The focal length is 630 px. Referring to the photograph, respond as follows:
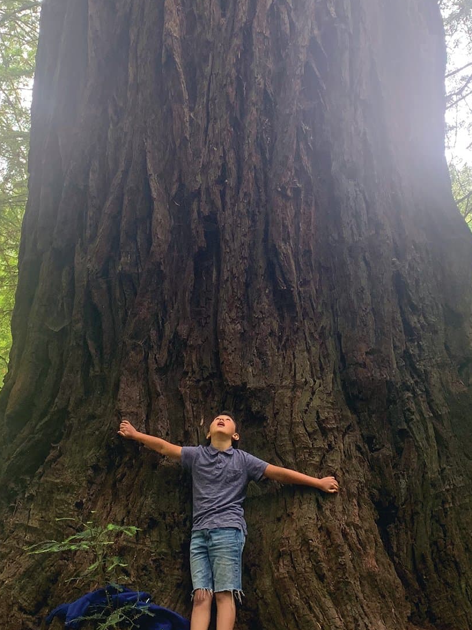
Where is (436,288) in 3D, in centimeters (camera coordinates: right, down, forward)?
(138, -18, 433)

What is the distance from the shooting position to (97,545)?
3437 mm

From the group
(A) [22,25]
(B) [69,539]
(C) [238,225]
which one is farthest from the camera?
(A) [22,25]

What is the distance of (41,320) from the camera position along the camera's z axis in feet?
14.2

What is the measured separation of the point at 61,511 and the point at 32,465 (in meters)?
0.44

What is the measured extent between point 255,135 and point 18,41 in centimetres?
1122

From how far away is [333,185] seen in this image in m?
4.15

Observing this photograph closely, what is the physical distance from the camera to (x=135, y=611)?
3.30 m

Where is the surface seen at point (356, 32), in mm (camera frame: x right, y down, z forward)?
(855, -2004, 4381)

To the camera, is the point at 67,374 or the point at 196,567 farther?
the point at 67,374

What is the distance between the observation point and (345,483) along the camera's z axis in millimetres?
3652

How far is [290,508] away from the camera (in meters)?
3.56

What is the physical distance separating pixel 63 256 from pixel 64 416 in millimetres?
1111

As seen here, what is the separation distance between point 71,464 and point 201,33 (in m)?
2.94

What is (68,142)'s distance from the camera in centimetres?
447

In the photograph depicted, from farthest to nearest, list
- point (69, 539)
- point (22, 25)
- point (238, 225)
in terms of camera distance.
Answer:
1. point (22, 25)
2. point (238, 225)
3. point (69, 539)

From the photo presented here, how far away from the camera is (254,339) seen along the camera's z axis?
3910mm

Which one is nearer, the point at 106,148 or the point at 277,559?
the point at 277,559

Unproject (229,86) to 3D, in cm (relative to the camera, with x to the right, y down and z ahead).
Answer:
(-4, -152, 411)

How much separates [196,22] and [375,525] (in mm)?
3432

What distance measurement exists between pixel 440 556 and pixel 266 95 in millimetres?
3057

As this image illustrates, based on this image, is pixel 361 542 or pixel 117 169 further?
pixel 117 169

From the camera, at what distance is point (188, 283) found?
4.03 m
